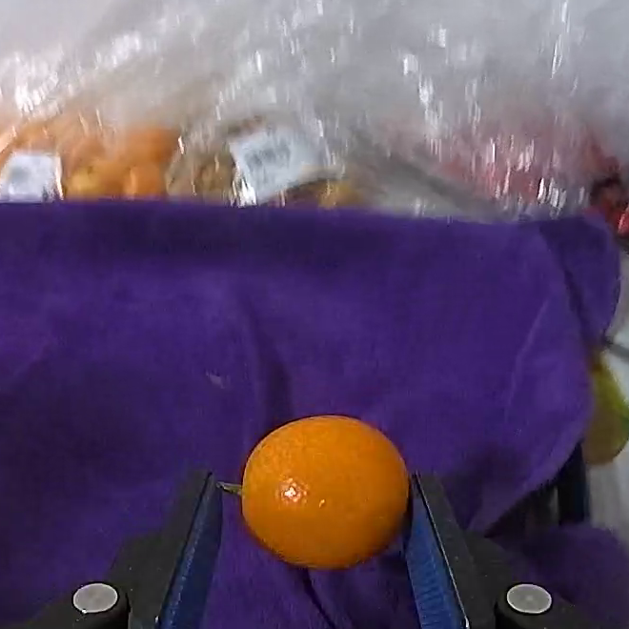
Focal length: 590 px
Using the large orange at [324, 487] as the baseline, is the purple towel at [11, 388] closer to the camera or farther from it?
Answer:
farther
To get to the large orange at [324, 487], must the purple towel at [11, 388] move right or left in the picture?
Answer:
right
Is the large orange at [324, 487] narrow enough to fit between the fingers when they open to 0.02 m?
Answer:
no
